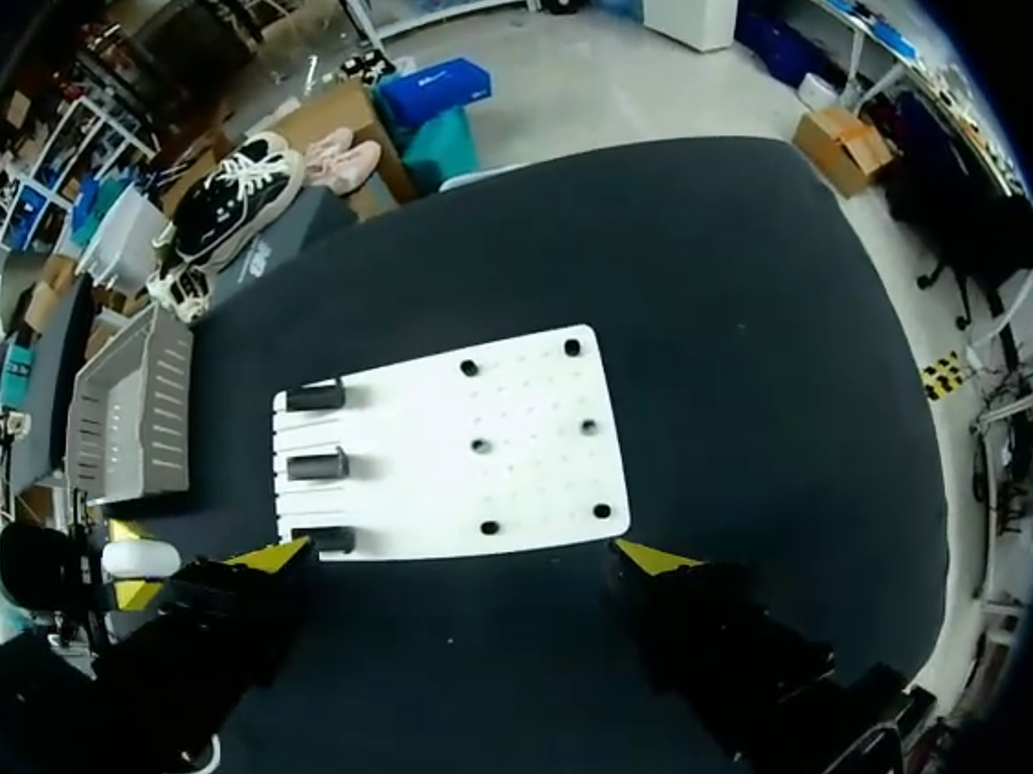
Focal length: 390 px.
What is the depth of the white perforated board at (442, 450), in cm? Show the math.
Real size: about 15.8 cm
Edges: (427, 358), (460, 555)
Size in the image = sqrt((460 - 427)^2 + (555 - 358)^2) = 200 px
Distance from the camera = focal length * real size / size in the image = 390 * 15.8 / 200 = 30.8 cm
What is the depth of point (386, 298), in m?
0.351
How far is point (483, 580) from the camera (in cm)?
27.0
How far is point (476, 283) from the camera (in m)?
0.328
